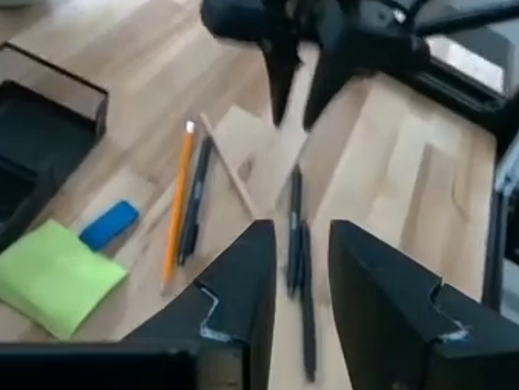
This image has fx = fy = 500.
### If the small blue block @ (100, 232) tows the orange pen @ (189, 125) behind it, which way is the pair heading in the image, left or right?
A. right B. left
B

### So that the arms' paths don't cross, which object should the right-hand arm in the image handle, the small blue block @ (100, 232) or the black pen @ (189, 226)?
A. the black pen B. the small blue block
A

### If the orange pen @ (189, 125) were moved farther out on its current side of the gripper, which way would it go in the image, left or right?
A. left B. right
A

